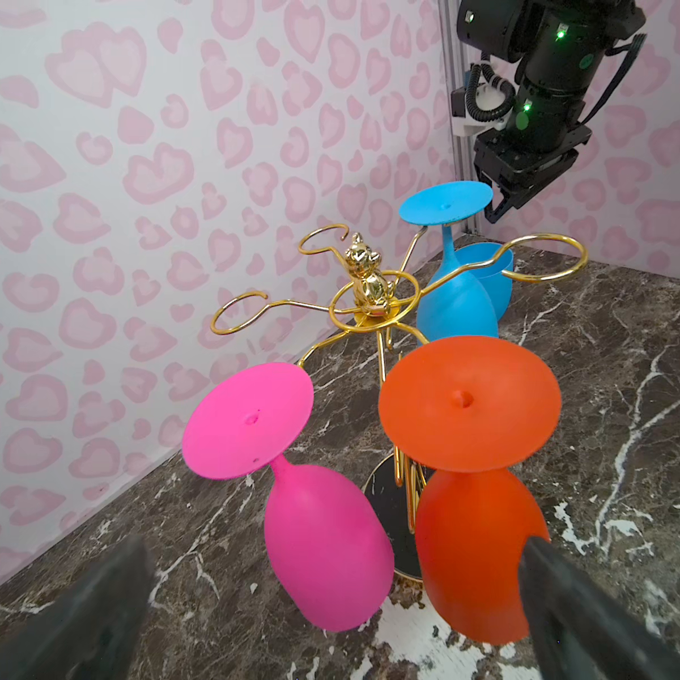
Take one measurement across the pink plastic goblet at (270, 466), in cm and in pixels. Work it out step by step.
Real size: about 18.2 cm
Opposite edges: (227, 379), (350, 628)
Size in the image = sqrt((350 - 227)^2 + (628 - 379)^2) = 278 px
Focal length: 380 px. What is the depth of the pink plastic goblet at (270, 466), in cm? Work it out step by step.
Distance from the camera = focal length * real size / size in the image = 380 * 18.2 / 278 = 24.9 cm
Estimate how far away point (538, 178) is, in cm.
39.5
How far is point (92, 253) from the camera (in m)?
0.538
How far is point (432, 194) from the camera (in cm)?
33.0
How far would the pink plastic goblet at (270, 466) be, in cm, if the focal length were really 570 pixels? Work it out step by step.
Distance from the camera = focal length * real size / size in the image = 570 * 18.2 / 278 = 37.3 cm
